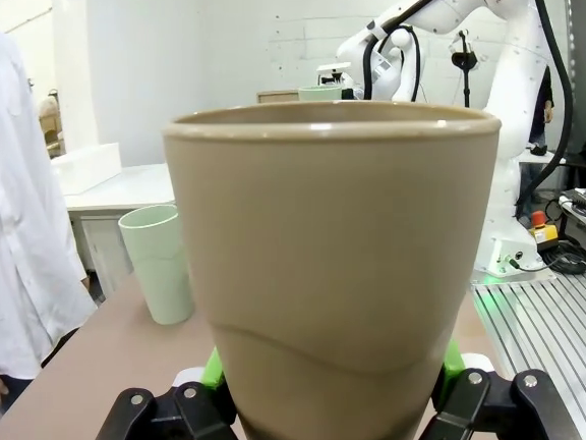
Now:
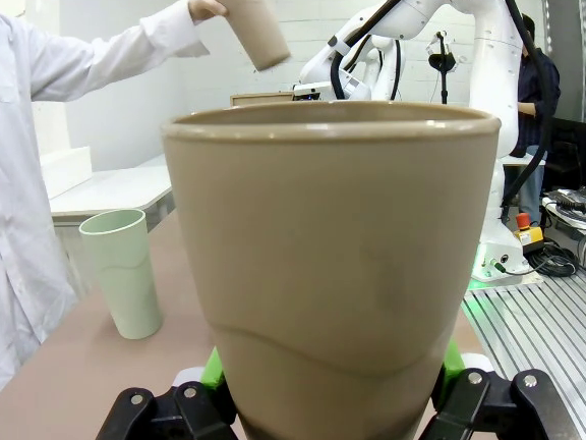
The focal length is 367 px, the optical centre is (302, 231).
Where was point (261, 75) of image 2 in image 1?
[287, 72]
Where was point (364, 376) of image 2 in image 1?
on the gripper
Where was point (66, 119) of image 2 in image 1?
[94, 115]
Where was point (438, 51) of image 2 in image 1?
[461, 49]
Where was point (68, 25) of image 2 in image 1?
[95, 25]
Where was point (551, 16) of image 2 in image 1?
[574, 13]
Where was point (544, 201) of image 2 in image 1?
[561, 199]
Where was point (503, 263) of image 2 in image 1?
[517, 259]
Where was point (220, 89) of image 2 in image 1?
[246, 85]
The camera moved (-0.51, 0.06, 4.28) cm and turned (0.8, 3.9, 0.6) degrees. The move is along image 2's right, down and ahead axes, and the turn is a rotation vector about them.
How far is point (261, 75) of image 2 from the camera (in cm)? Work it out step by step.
Match in image 1: (287, 72)
Lens distortion: too large to triangulate
Estimated depth ~ 324.7 cm
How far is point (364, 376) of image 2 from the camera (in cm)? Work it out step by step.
Match in image 1: it moves with the camera, so can't triangulate
Estimated depth ~ 8.2 cm
